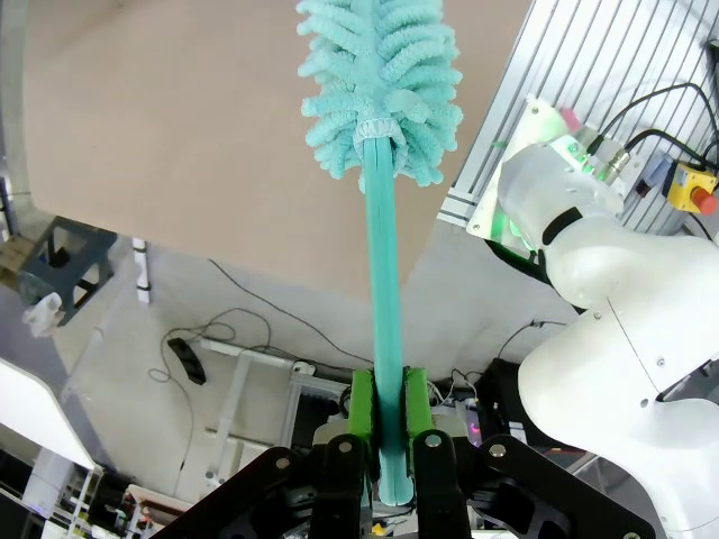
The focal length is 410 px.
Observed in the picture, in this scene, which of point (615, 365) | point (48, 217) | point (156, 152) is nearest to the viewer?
point (615, 365)

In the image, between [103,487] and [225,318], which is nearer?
[225,318]

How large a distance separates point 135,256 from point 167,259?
15.8 cm

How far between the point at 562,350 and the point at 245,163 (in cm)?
39.6

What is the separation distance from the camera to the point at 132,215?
0.498 m

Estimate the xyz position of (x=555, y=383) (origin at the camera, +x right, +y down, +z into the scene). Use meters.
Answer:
(0.171, 0.096, 0.332)

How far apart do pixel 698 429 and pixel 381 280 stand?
34.4 cm

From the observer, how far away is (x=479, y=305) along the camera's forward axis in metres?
1.691

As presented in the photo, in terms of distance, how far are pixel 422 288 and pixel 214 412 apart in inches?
63.73

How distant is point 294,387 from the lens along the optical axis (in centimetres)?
184.6

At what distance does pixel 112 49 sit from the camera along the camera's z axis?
1.172 ft

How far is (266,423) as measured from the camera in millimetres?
2354

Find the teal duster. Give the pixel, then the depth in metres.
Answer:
[380, 67], 0.132 metres

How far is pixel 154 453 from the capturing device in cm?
292.5

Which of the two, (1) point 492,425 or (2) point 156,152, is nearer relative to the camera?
(2) point 156,152

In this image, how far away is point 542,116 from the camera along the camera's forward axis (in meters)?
0.522

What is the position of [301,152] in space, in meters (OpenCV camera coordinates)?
(-0.072, -0.141, 0.444)

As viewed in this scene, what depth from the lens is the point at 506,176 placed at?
57.6 centimetres
